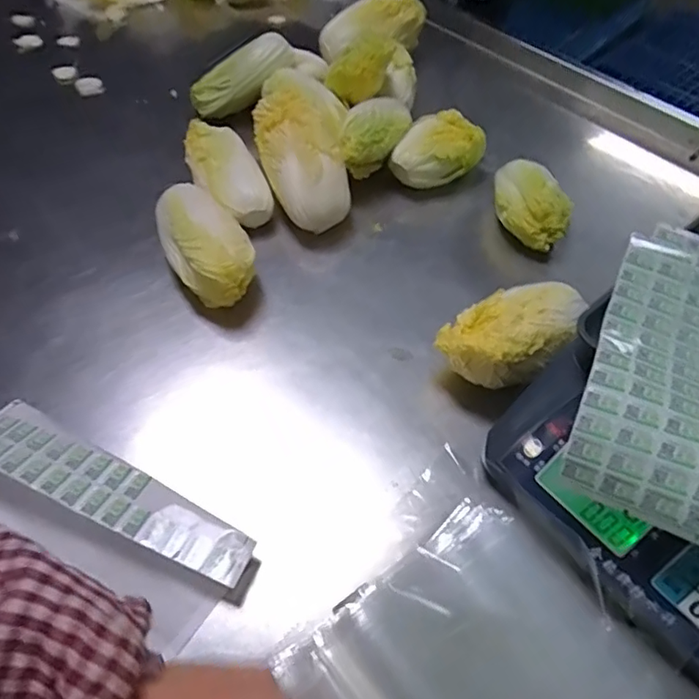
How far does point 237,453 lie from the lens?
21.67 inches

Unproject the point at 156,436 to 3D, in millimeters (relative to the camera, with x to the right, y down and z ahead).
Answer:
(-196, 88, 561)

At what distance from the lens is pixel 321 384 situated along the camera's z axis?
1.913 feet

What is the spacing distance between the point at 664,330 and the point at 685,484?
0.456 feet

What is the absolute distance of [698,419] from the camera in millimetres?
408

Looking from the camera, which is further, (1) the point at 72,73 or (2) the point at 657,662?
(1) the point at 72,73

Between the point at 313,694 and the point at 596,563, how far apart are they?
0.246 m

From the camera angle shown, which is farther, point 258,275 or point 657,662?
point 258,275

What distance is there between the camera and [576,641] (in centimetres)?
43.4

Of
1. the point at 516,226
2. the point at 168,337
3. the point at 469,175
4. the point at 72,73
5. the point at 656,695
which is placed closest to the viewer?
the point at 656,695

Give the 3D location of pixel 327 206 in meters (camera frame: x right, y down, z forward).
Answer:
(-0.027, -0.176, 0.677)

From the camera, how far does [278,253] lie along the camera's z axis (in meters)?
0.702

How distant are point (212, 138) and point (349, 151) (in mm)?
177

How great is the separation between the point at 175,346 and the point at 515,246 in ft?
1.476

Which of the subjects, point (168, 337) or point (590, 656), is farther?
point (168, 337)

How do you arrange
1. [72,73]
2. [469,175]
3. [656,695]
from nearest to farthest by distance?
[656,695], [469,175], [72,73]

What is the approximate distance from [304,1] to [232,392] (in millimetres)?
926

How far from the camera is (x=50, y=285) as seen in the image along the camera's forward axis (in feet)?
2.288

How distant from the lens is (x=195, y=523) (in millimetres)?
466

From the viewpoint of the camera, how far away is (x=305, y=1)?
3.684ft

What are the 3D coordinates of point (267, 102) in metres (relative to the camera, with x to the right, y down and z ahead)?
(-0.107, -0.323, 0.723)

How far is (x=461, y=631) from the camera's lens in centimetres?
42.6

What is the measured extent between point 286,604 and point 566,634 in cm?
22.8
